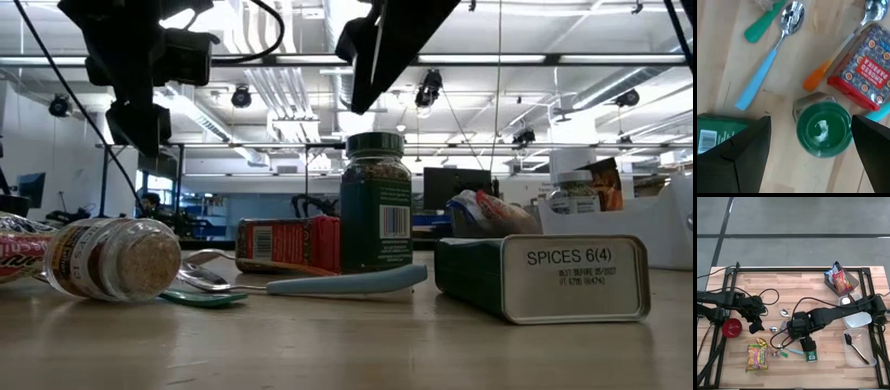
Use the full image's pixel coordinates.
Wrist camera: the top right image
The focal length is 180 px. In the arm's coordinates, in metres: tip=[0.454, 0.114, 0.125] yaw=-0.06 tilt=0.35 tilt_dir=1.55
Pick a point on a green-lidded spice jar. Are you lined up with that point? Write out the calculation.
Green-lidded spice jar: at (823, 130)
Where the gripper would land: (813, 120)
Offset right in the image ≈ 0.007 m
Offset up in the image ≈ -0.008 m
Image right, in the arm's axes = (cos(yaw), sin(yaw)) = (cos(-0.06), sin(-0.06)) = (0.998, -0.060)
Image up, in the arm's axes = (-sin(yaw), cos(yaw)) = (0.060, 0.998)
Move = offset right * image right + offset up * image up = 0.007 * (0.998, -0.060) + (-0.008) * (0.060, 0.998) = (0.007, -0.008) m
Target = tip + move = (0.454, 0.114) + (0.007, -0.008) = (0.461, 0.106) m
Distance to move = sqrt(0.007^2 + (-0.008)^2) = 0.011 m
Lined up (within 0.02 m)? 0.011 < 0.02, so yes
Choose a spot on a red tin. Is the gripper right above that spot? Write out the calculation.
Red tin: at (873, 63)
Where the gripper would land: (813, 120)
Offset right in the image ≈ 0.071 m
Offset up in the image ≈ 0.054 m
Image right, in the arm's axes = (cos(yaw), sin(yaw)) = (cos(-0.06), sin(-0.06)) = (0.998, -0.060)
Image up, in the arm's axes = (-sin(yaw), cos(yaw)) = (0.060, 0.998)
Move = offset right * image right + offset up * image up = 0.071 * (0.998, -0.060) + 0.054 * (0.060, 0.998) = (0.074, 0.050) m
Target = tip + move = (0.454, 0.114) + (0.074, 0.050) = (0.528, 0.164) m
Distance to move = sqrt(0.074^2 + 0.050^2) = 0.089 m
Lined up (within 0.02 m)? 0.089 >= 0.02, so no
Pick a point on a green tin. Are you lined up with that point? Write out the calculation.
Green tin: at (713, 139)
Where the gripper would land: (813, 120)
Offset right in the image ≈ -0.114 m
Offset up in the image ≈ -0.034 m
Image right, in the arm's axes = (cos(yaw), sin(yaw)) = (cos(-0.06), sin(-0.06)) = (0.998, -0.060)
Image up, in the arm's axes = (-sin(yaw), cos(yaw)) = (0.060, 0.998)
Move = offset right * image right + offset up * image up = -0.114 * (0.998, -0.060) + (-0.034) * (0.060, 0.998) = (-0.116, -0.027) m
Target = tip + move = (0.454, 0.114) + (-0.116, -0.027) = (0.338, 0.087) m
Distance to move = sqrt((-0.116)^2 + (-0.027)^2) = 0.119 m
Lined up (within 0.02 m)? 0.119 >= 0.02, so no
